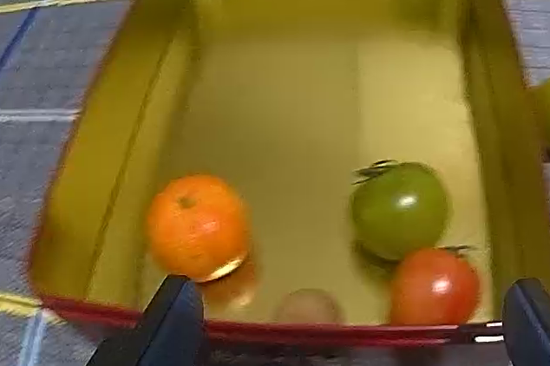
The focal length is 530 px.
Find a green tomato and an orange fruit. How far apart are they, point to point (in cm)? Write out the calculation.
Green tomato: pixel (398, 199), depth ≈ 18.8 cm
Orange fruit: pixel (196, 219), depth ≈ 18.4 cm
Gap in the image plane ≈ 7.3 cm
Depth gap = 18.8 − 18.4 = 0.4 cm
Total distance = √(gap in the image plane² + depth gap²) = √(7.3² + 0.4²) = 7.3 cm
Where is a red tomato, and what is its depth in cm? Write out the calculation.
Position in the image: (432, 285)
Opposite edges: (390, 287), (479, 287)
Span in pixels = 479 − 390 = 89 px
Real span ≈ 3.0 cm
Depth = focal length × real span / span in pixels = 530 × 3.0 / 89 = 17.9 cm
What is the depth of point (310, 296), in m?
0.18
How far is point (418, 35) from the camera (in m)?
0.29
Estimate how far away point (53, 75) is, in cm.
28.2
